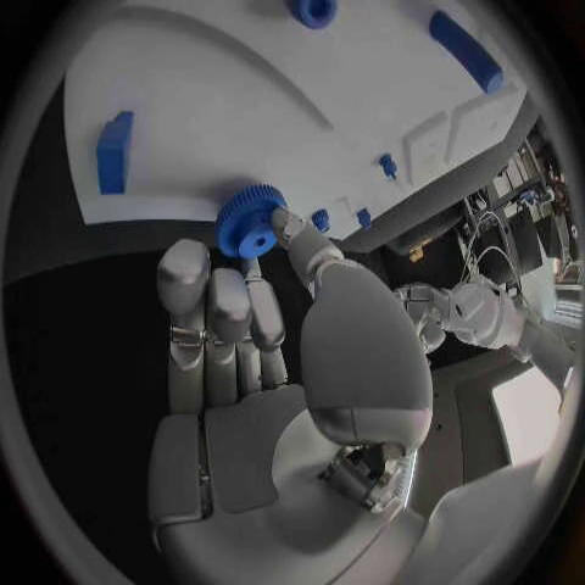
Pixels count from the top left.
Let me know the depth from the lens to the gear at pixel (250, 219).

11.8 centimetres

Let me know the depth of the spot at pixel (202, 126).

6.3 centimetres

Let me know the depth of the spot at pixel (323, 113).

7.7 centimetres

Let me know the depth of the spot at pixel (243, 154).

9.1 centimetres

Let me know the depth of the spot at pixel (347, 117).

8.3 centimetres

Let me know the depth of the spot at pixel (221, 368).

8.1 centimetres

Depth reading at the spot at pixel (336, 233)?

29.5 centimetres

